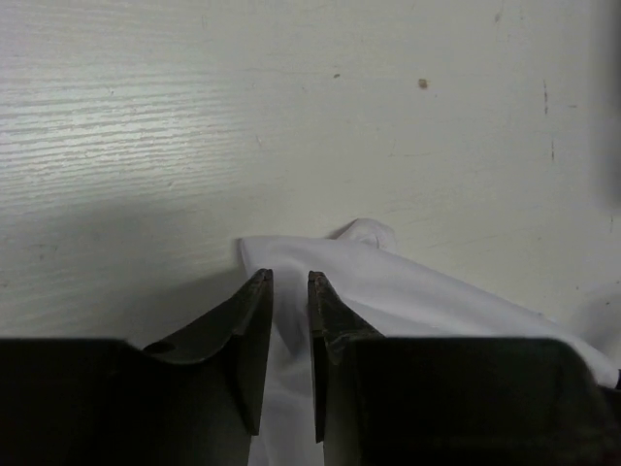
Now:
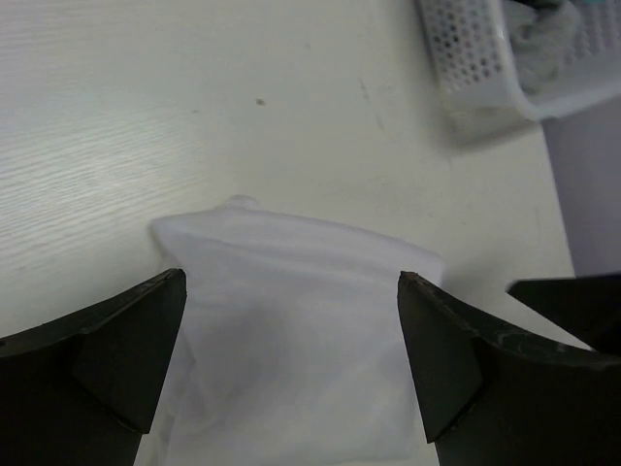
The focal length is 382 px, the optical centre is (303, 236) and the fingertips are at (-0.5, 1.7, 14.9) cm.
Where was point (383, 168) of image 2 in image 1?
[542, 213]
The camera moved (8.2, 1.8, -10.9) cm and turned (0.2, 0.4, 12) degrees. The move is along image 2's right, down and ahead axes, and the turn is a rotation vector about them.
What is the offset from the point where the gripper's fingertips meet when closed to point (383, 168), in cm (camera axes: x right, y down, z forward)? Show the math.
In image 1: (542, 213)
Lens distortion: small
With the camera's turn undone = (542, 213) rotated by (-0.2, -0.4, -12) degrees = (528, 166)
Disparity in x = 528 - 383 = 145 px
Pixels from centre = 528 - 303 = 225 px
Depth = (focal length * move right - pixels from centre * move ahead) / disparity = (382 * 8.2 - 225 * (-10.9)) / 145 = (3132.4 - (-2452.5)) / 145 = 5584.9 / 145 = 38.5 cm
Right of the camera = (x - centre x) * depth / focal length = (383 - 303) * 38.5 / 382 = 8.1 cm
Down from the camera = (y - centre y) * depth / focal length = (168 - 236) * 38.5 / 382 = -6.9 cm
From the fingertips = (right, down, depth) - fingertips = (8.1, -6.9, 38.5) - (-0.5, 1.7, 14.9) = (8.6, -8.6, 23.6) cm
Between the fingers? no
